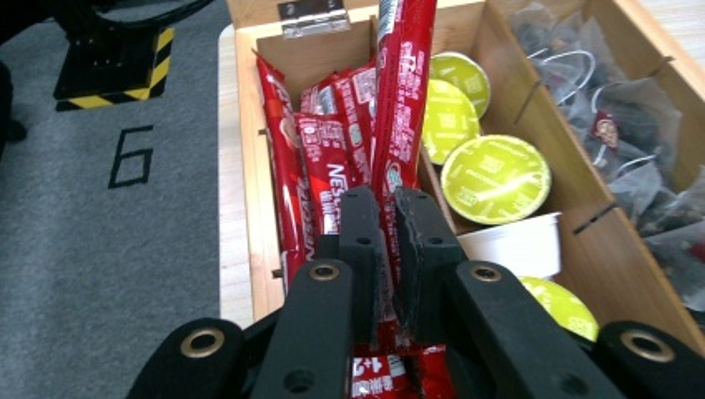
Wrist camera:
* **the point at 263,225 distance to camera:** 14.8 cm
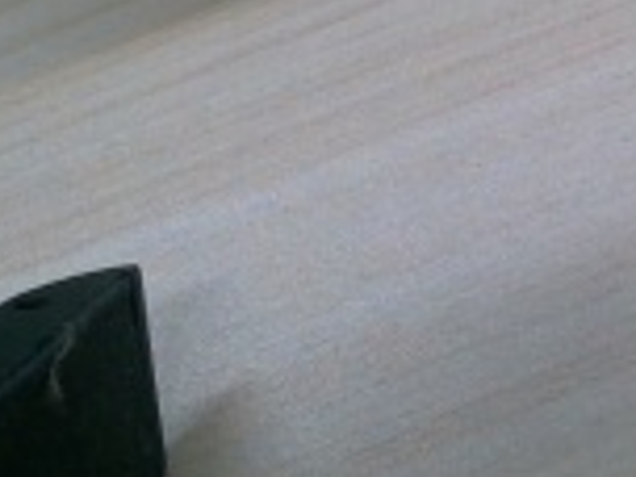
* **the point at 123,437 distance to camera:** 8.4 cm
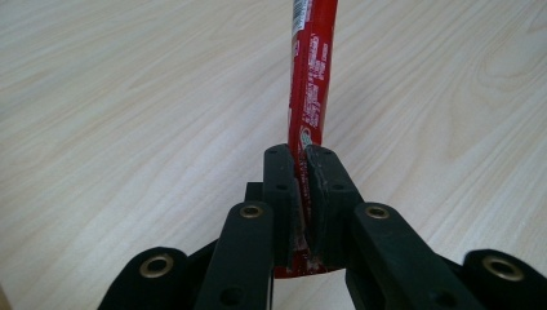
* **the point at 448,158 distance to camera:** 17.9 cm
